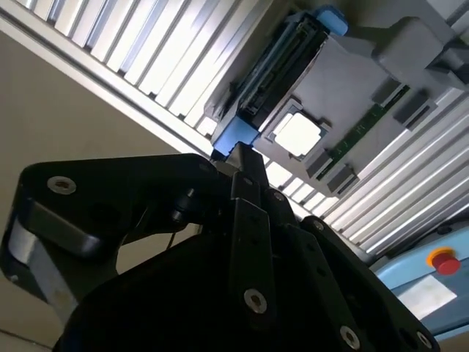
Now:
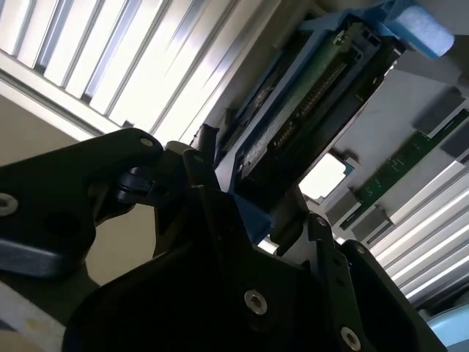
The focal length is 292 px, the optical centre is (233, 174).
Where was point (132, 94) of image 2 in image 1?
[157, 70]
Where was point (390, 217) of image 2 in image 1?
[358, 174]
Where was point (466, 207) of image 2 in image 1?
[417, 168]
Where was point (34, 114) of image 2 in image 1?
[80, 84]
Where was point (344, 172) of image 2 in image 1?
[319, 134]
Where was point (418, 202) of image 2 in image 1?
[379, 163]
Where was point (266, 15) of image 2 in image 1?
[261, 11]
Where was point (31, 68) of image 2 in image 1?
[81, 47]
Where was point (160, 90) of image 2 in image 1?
[179, 67]
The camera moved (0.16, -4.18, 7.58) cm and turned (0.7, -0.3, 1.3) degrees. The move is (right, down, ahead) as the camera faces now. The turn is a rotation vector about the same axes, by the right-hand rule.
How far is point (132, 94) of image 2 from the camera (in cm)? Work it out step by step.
Same point in image 1: (157, 70)
Lens distortion: small
With the camera's turn undone = (157, 70) rotated by (-0.7, 0.3, -1.3) degrees = (157, 76)
Disparity in x = 157 - 132 = 25 px
Pixels from centre = 157 - 233 = -76 px
Depth = (focal length × move right - pixels from centre × move ahead) / disparity = (292 × 0.16 - (-76) × 7.58) / 25 = (46.72 - (-576.08)) / 25 = 622.8 / 25 = 24.9 cm
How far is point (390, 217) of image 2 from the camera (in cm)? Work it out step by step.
Same point in image 1: (358, 174)
Lens distortion: small
With the camera's turn undone = (358, 174) rotated by (-0.7, 0.3, -1.3) degrees = (360, 175)
Disparity in y = 175 - 217 = -42 px
Pixels from centre = 175 - 174 = 1 px
Depth = (focal length × move down - pixels from centre × move ahead) / disparity = (292 × (-4.18) - 1 × 7.58) / (-42) = (-1220.56 - 7.58) / (-42) = -1228.14 / (-42) = 29.2 cm
